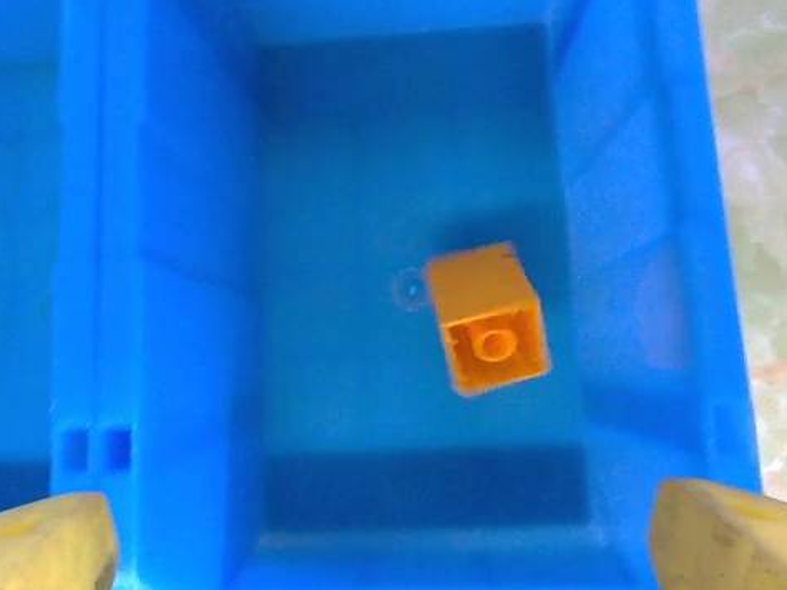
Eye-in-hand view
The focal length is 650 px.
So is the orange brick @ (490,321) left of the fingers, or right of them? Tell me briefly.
Right, as far as I can tell.

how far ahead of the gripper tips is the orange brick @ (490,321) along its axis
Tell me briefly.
121 millimetres ahead.

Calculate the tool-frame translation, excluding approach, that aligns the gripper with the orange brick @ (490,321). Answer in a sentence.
Move the gripper 39 millimetres to the right and 37 millimetres down.

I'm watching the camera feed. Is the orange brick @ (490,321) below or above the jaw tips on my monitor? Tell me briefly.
In the frame, the orange brick @ (490,321) is above the jaw tips.

